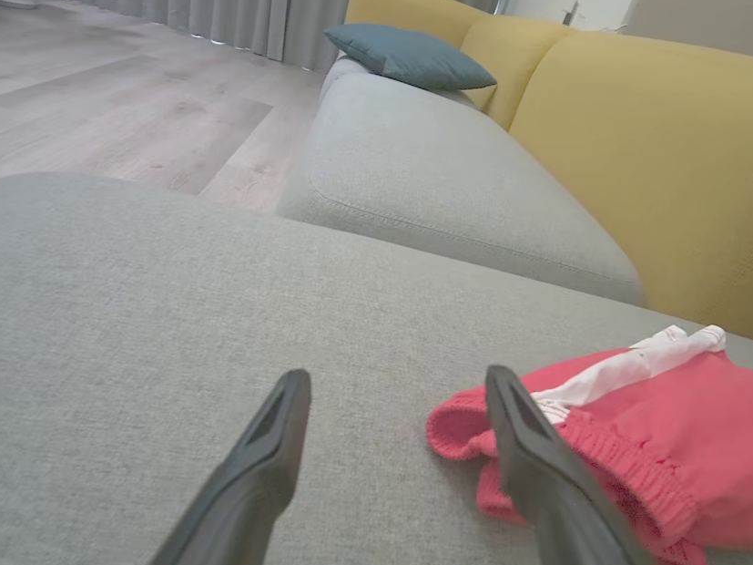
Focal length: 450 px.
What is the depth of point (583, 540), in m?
0.065
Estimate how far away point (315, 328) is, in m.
0.270
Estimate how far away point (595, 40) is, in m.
1.143
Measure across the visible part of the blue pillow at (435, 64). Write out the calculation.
Physical size ≈ 65.4 cm
Opposite edges: (326, 29), (495, 84)
Size in pixels = √((495 − 326)² + (84 − 29)²) = 178 px
